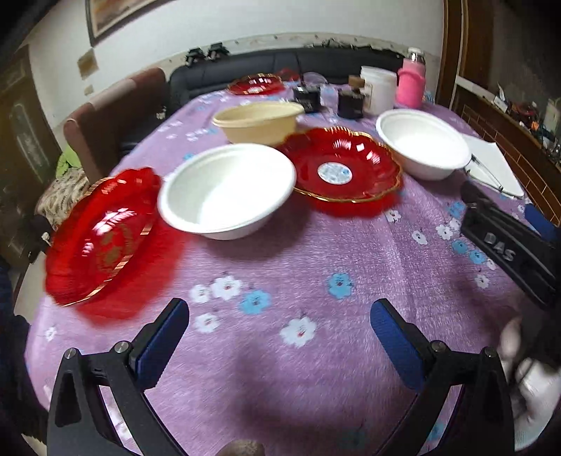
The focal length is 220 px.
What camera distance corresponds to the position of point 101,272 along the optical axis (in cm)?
18.7

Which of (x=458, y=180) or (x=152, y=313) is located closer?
(x=152, y=313)

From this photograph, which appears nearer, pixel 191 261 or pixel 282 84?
pixel 191 261

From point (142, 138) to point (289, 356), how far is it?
142.1cm

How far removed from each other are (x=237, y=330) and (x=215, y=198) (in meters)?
0.148

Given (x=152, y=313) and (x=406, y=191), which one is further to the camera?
(x=406, y=191)

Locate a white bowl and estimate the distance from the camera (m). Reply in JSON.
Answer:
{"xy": [228, 189], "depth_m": 0.241}

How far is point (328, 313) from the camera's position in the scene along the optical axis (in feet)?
0.513

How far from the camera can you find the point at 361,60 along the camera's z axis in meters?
1.017

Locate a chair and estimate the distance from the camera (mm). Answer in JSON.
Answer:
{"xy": [116, 123], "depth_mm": 935}

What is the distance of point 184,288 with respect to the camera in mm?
177

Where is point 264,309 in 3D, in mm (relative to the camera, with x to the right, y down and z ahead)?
(-13, 58, 163)

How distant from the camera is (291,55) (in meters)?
1.065

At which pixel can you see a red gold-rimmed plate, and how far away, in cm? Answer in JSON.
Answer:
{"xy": [340, 168], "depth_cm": 26.7}

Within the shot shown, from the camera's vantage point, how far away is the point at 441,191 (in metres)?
0.233

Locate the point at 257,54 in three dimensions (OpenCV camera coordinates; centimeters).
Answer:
(-15.8, -124.9, 109.0)

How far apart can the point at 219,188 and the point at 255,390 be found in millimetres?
210

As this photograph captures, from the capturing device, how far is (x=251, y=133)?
0.272 m

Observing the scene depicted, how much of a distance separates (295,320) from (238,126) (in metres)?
0.244

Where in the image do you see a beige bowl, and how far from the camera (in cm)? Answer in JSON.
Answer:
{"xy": [258, 121], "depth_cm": 25.3}

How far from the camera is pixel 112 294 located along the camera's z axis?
0.562ft
